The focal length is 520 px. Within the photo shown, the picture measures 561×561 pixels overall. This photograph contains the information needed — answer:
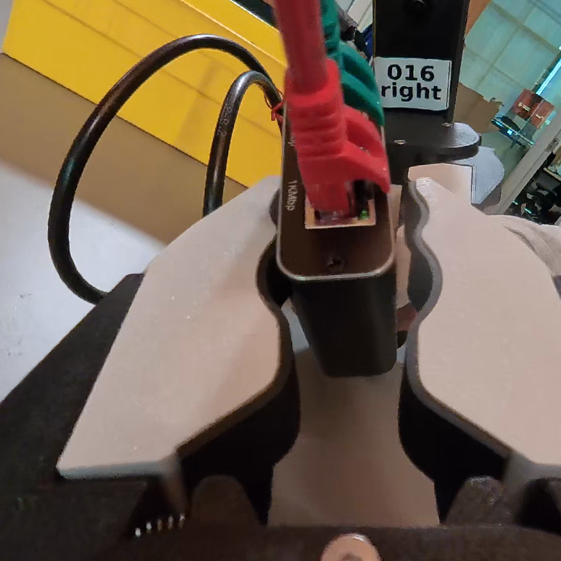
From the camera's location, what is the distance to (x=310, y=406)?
0.251m

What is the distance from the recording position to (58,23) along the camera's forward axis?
366mm

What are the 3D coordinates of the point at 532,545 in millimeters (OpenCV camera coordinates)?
(26, 26, 52)

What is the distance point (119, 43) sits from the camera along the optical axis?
0.366m

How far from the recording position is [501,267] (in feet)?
0.294

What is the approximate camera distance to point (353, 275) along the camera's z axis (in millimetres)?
97

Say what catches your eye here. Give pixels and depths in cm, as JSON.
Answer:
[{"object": "small black switch", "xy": [342, 300], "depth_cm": 10.4}, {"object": "green plug", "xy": [359, 75], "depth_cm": 9.6}]

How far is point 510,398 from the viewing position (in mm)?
69

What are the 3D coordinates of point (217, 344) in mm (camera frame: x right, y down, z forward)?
(-9, 9, 84)

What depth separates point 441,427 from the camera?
2.75 inches

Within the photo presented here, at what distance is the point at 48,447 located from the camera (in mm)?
74
